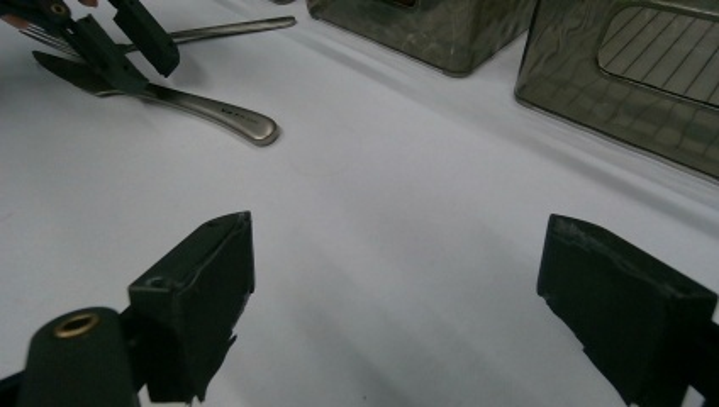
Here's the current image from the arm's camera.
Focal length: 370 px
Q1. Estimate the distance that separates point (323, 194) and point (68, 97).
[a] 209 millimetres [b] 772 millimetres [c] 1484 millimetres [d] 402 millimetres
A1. [a]

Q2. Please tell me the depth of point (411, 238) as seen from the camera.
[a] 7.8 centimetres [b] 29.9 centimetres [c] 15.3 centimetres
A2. [c]

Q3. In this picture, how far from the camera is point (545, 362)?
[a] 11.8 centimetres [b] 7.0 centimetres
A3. [a]

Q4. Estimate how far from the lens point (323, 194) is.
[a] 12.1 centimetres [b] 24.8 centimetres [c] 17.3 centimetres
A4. [c]

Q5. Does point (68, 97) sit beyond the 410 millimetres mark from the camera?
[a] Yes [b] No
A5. [b]

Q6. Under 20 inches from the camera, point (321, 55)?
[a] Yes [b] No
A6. [a]

